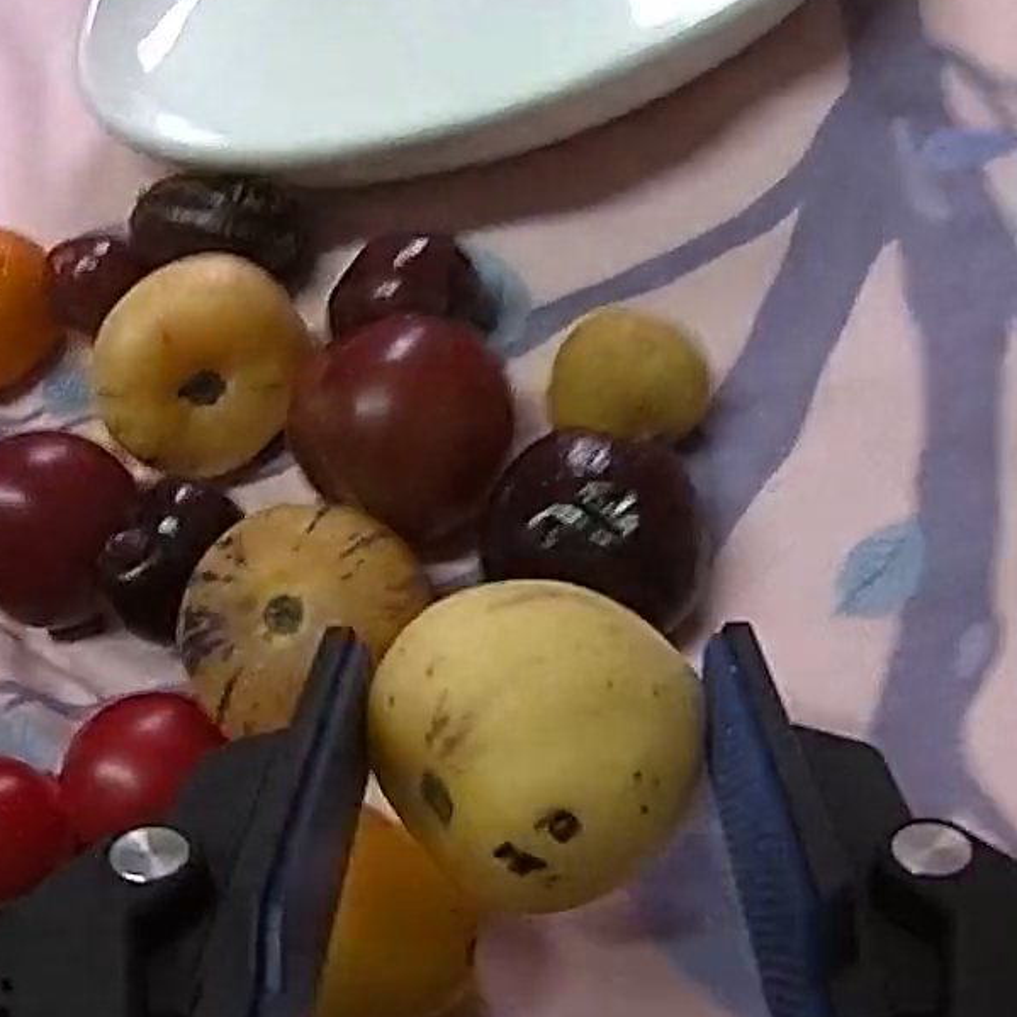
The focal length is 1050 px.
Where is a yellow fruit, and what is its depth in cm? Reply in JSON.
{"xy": [537, 741], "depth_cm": 10.0}
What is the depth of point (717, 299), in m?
0.208
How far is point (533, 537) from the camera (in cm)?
16.0
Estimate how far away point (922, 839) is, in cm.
7.6
